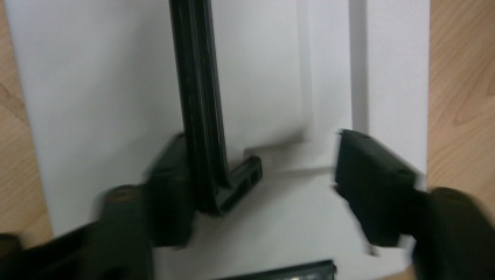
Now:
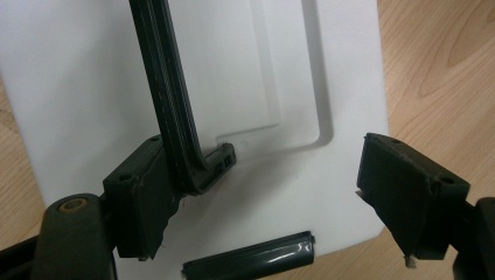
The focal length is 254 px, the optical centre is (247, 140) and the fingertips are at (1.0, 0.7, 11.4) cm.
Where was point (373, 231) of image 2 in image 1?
[399, 266]
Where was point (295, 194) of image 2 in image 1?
[321, 218]
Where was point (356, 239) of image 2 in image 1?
[380, 273]
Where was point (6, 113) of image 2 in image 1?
[14, 99]
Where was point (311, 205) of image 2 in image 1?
[335, 232]
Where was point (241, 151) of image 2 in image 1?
[268, 166]
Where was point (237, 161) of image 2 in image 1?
[263, 178]
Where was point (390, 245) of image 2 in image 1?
out of view
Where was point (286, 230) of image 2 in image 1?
[306, 257]
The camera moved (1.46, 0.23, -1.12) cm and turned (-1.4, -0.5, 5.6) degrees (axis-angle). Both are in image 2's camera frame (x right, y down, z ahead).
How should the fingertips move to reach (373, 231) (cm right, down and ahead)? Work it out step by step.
In image 1: (399, 266)
Lens distortion: small
With the camera's turn undone = (399, 266) rotated by (1.4, 0.5, -5.6) degrees = (412, 244)
Shift in x = 412 − 373 = 39 px
Pixels from centre = 412 − 247 = 165 px
Depth = (focal length × move right − pixels from centre × move ahead) / shift = (254 × 1.46 − 165 × (-1.12)) / 39 = (370.84 − (-184.8)) / 39 = 555.64 / 39 = 14.2 cm
Right of the camera = (x − centre x) × depth / focal length = (373 − 247) × 14.2 / 254 = 7.0 cm
Down from the camera = (y − centre y) × depth / focal length = (231 − 140) × 14.2 / 254 = 5.1 cm
From the fingertips = (right, down, depth) − fingertips = (7.0, 5.1, 14.2) − (1.0, 0.7, 11.4) = (6.0, 4.4, 2.8) cm
Between the fingers? no
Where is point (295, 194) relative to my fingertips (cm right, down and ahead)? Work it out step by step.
In image 1: (321, 218)
Lens distortion: small
With the camera's turn undone = (321, 218) rotated by (1.4, 0.5, -5.6) degrees = (330, 204)
Shift in x = 330 − 295 = 35 px
Pixels from centre = 330 − 247 = 83 px
Depth = (focal length × move right − pixels from centre × move ahead) / shift = (254 × 1.46 − 83 × (-1.12)) / 35 = (370.84 − (-92.96)) / 35 = 463.8 / 35 = 13.3 cm
Right of the camera = (x − centre x) × depth / focal length = (295 − 247) × 13.3 / 254 = 2.5 cm
Down from the camera = (y − centre y) × depth / focal length = (194 − 140) × 13.3 / 254 = 2.8 cm
From the fingertips = (right, down, depth) − fingertips = (2.5, 2.8, 13.3) − (1.0, 0.7, 11.4) = (1.5, 2.1, 1.9) cm
Between the fingers? no
